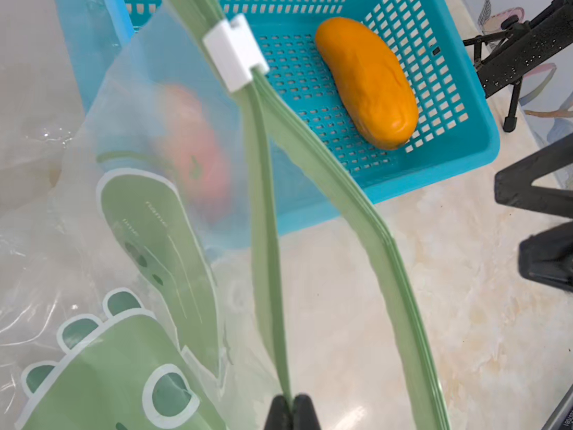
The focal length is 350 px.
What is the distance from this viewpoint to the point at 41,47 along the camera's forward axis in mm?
300

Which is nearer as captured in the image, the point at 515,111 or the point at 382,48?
the point at 382,48

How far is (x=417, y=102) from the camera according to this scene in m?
0.397

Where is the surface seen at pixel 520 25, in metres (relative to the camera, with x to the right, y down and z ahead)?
(0.317, -0.240, 0.470)

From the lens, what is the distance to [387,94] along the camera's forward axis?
0.358m

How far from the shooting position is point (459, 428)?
1.204 ft

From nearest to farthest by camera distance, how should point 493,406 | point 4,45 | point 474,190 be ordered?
point 4,45, point 493,406, point 474,190

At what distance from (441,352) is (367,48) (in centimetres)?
31.7

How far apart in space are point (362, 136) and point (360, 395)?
26.1 centimetres

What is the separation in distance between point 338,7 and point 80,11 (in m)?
0.307

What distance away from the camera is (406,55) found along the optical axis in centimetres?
39.7

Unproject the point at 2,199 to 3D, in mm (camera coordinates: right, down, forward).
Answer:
(-208, -10, 261)

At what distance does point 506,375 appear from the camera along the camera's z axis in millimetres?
410

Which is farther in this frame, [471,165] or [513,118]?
[513,118]

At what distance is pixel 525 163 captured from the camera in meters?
0.150

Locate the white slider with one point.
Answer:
(237, 54)

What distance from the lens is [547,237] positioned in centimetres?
11.9

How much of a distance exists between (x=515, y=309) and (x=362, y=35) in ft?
1.209
